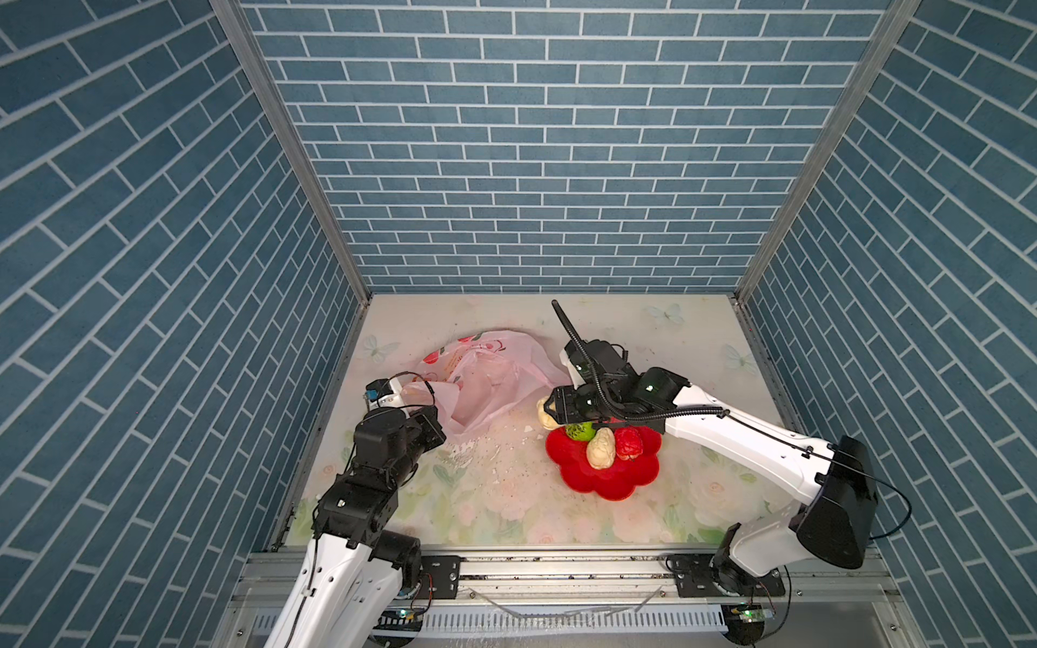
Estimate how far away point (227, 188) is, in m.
0.721
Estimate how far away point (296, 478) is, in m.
0.919
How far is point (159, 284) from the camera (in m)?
0.591
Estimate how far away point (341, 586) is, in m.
0.472
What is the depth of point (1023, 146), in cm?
54.6
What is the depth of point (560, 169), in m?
0.955
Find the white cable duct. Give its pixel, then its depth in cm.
(682, 615), 71.8 cm
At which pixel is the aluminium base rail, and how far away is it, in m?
(830, 611), 0.763 m
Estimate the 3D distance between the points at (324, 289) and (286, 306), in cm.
17.8
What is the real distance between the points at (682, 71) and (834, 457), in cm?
75.1
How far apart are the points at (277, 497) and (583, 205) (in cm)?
97.7
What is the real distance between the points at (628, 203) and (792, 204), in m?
0.411
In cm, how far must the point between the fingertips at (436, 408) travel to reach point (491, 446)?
22.0
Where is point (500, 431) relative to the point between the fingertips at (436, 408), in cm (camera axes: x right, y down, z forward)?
10.5, 9.2, 18.7
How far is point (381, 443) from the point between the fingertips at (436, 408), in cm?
23.4
